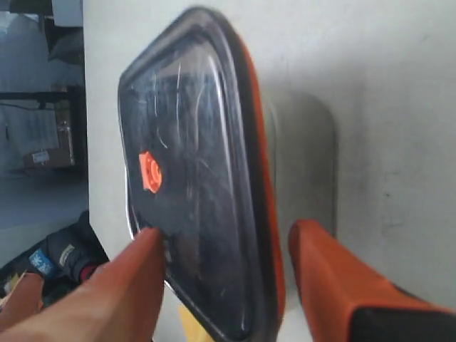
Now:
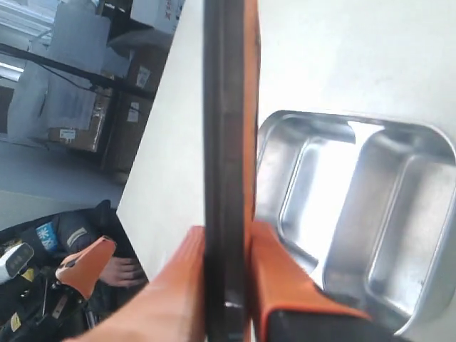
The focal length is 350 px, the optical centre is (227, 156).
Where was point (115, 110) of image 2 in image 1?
[78, 117]
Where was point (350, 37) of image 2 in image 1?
out of view
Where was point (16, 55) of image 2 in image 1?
out of view
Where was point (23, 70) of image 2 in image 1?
out of view
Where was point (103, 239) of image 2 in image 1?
[26, 277]
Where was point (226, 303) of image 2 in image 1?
moved
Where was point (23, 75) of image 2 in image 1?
out of view
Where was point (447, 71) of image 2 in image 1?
out of view
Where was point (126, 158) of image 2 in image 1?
hidden
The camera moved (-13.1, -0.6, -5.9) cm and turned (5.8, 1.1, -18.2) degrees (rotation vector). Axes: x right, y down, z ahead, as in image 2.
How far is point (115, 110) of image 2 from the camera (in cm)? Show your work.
Same point in image 1: (78, 117)
Lens distortion: small
With the camera's turn undone = (78, 117) rotated by (-5.8, -1.1, 18.2) degrees = (86, 107)
Shift in x = 86 − 115 = -29 px
Pixels from centre = 86 − 227 = -141 px
Depth = (focal length × move right − pixels from centre × move ahead) ÷ shift = (350 × (-13.1) − (-141) × (-5.9)) ÷ (-29) = (-4585 − 831.9) ÷ (-29) = -5416.9 ÷ (-29) = 186.8 cm
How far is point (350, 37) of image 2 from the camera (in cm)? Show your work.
Same point in image 1: out of view, so can't triangulate
Estimated depth ≈ 40.3 cm
